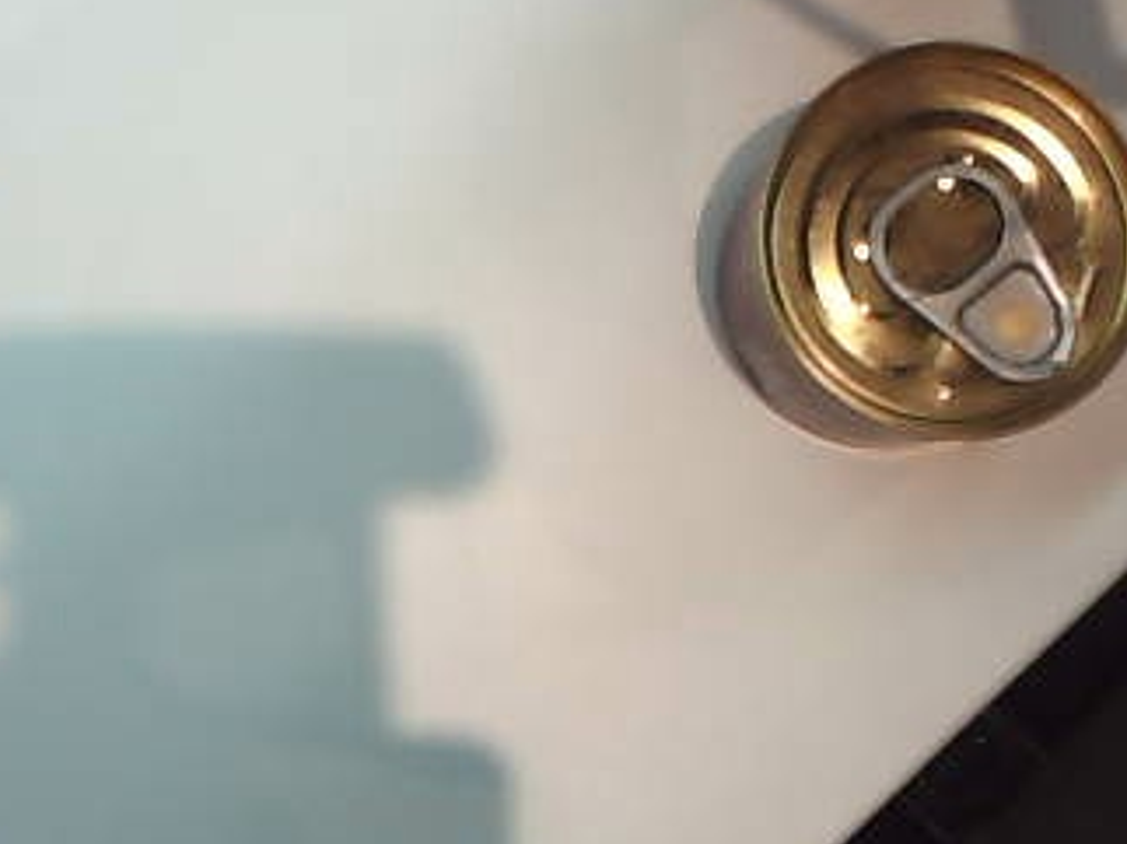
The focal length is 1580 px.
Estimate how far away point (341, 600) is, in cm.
24.5
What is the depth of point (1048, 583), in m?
0.250
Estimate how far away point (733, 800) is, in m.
0.246
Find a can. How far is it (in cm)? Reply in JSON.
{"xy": [936, 257], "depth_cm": 21.8}
